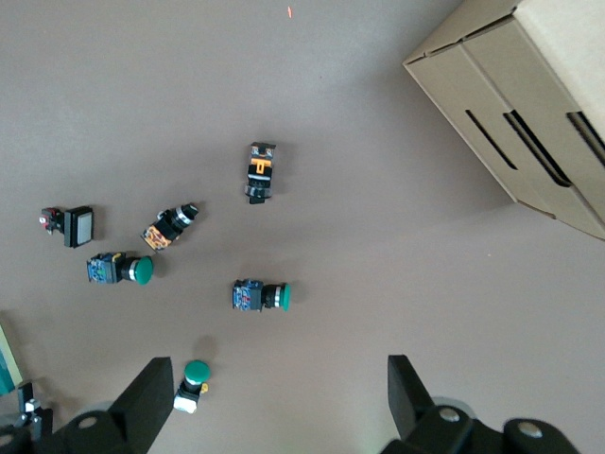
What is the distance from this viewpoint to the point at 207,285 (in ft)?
1.744

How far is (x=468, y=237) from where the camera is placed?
20.07 inches

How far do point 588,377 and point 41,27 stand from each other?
917mm

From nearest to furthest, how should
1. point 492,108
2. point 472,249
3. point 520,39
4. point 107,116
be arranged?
point 520,39, point 492,108, point 107,116, point 472,249

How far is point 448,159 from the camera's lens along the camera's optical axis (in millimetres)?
475

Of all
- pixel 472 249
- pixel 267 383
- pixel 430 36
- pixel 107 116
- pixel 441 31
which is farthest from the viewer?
pixel 267 383

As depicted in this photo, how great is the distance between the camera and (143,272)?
497mm

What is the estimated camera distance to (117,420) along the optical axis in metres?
0.111

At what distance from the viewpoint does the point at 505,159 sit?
0.401 metres

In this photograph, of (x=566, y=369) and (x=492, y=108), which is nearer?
(x=492, y=108)

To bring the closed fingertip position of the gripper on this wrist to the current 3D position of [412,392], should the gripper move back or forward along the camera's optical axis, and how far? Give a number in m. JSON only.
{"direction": "back", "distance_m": 0.045}

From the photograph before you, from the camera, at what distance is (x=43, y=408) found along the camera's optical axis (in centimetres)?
60.0

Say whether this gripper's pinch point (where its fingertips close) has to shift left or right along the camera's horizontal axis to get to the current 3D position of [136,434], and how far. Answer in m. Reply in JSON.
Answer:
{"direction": "left", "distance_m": 0.044}

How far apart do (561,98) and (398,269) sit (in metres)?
0.329

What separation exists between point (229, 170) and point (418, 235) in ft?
0.894

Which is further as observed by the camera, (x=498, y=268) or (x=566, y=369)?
(x=566, y=369)

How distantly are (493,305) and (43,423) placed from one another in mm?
740

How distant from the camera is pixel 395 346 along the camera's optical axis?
56.5cm

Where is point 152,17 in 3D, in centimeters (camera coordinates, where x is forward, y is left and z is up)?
(42.4, 17.8, 24.7)

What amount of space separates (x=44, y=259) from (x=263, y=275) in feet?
1.027

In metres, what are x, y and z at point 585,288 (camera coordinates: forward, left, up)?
(0.535, -0.414, -0.088)

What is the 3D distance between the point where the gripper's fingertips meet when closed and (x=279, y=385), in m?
0.467

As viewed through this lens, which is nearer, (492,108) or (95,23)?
(492,108)

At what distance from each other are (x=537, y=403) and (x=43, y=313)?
798 mm

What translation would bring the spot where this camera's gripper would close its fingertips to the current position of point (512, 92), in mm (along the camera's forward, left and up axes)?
(107, -166, 162)

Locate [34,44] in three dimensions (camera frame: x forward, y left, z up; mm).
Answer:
(433, 322, 219)

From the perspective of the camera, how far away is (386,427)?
24.24 inches
